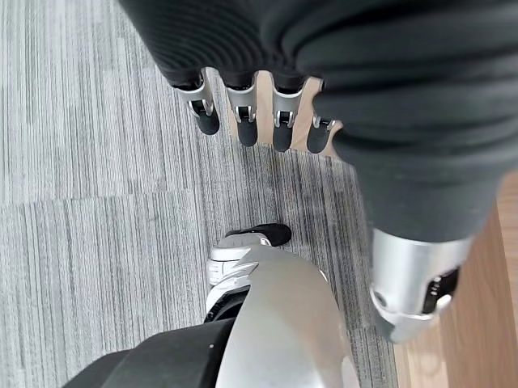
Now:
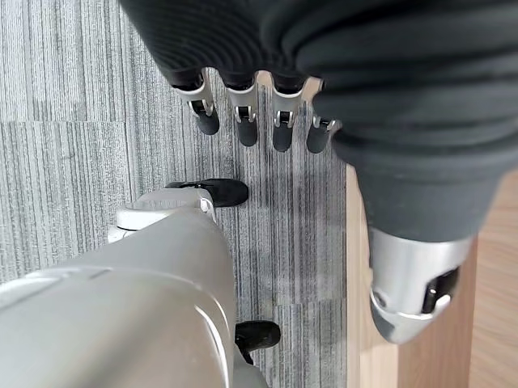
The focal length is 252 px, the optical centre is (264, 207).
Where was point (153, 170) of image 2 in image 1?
[215, 222]
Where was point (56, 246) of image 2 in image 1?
[144, 290]
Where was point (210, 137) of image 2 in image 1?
[257, 192]
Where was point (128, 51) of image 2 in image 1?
[194, 137]
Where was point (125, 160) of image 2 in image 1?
[194, 217]
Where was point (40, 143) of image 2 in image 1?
[133, 210]
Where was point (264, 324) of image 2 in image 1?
hidden
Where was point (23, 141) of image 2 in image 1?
[121, 209]
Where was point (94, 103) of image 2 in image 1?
[171, 177]
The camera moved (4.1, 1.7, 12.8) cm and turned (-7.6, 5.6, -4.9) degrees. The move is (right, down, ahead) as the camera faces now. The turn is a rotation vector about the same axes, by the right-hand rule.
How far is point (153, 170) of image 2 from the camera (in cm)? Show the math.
In image 1: (215, 222)
Lens distortion: small
Without the rotation = (215, 222) rotated by (7.6, -5.6, 4.9) degrees = (189, 183)
Parallax in x = 189 - 153 = 36 px
Pixels from centre = 189 - 264 = -75 px
Depth = (focal length × move right - pixels from centre × move ahead) / parallax = (252 × 4.1 - (-75) × 12.8) / 36 = (1033.2 - (-960)) / 36 = 1993.2 / 36 = 55.4 cm
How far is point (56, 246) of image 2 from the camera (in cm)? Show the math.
In image 1: (144, 290)
Lens distortion: small
Without the rotation = (144, 290) rotated by (7.6, -5.6, 4.9) degrees = (111, 246)
Parallax in x = 111 - 56 = 55 px
Pixels from centre = 111 - 264 = -153 px
Depth = (focal length × move right - pixels from centre × move ahead) / parallax = (252 × 4.1 - (-153) × 12.8) / 55 = (1033.2 - (-1958.4)) / 55 = 2991.6 / 55 = 54.4 cm
